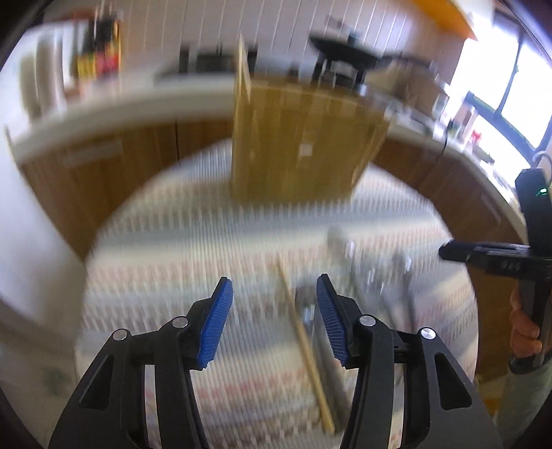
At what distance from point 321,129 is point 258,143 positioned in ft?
0.22

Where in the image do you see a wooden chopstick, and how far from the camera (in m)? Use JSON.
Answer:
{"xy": [305, 345], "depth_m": 0.183}

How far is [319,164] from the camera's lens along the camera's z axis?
0.24m

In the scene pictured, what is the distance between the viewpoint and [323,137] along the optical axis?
211 millimetres

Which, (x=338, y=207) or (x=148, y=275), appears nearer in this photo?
(x=148, y=275)

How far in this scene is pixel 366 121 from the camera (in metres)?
0.20

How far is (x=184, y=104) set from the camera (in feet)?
0.89

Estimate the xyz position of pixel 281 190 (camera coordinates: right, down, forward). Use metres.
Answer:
(0.006, -0.049, 0.266)

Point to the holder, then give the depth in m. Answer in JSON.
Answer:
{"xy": [304, 145], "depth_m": 0.215}

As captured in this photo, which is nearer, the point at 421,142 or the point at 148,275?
the point at 148,275

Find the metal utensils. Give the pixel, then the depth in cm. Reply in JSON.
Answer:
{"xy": [348, 255], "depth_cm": 25.9}

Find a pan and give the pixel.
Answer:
[351,51]

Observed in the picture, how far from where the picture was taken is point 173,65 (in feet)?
1.35

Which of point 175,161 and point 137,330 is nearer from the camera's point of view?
point 137,330

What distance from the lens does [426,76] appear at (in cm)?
66.0

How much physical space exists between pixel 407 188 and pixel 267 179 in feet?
2.33

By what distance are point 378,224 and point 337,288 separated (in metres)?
0.14

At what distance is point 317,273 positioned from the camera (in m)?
0.24

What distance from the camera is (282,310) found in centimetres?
20.2

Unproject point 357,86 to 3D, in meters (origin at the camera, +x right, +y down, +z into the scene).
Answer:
(0.277, -0.483, 0.561)

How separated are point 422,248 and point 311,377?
276 millimetres
